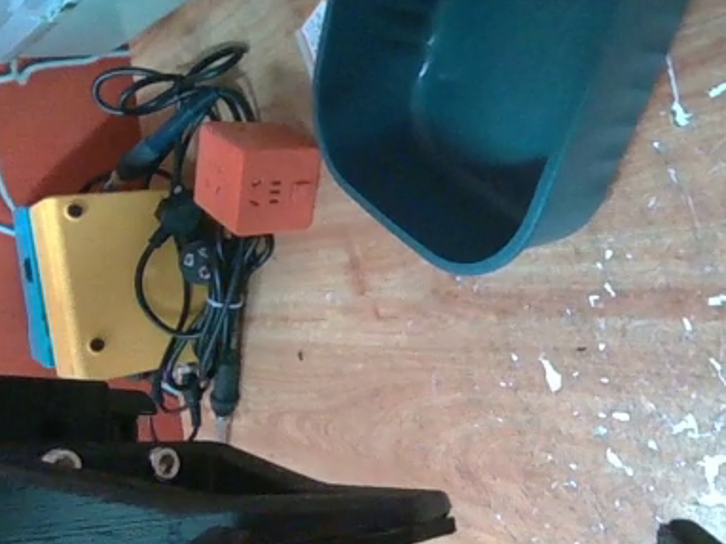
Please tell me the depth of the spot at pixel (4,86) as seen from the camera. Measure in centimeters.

72.7

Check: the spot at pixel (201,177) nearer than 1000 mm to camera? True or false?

True.

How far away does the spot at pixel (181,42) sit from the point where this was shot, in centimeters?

64.9

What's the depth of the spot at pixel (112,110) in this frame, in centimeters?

60.2

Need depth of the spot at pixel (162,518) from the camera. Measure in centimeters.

10.1

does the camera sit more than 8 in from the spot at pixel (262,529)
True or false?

False.

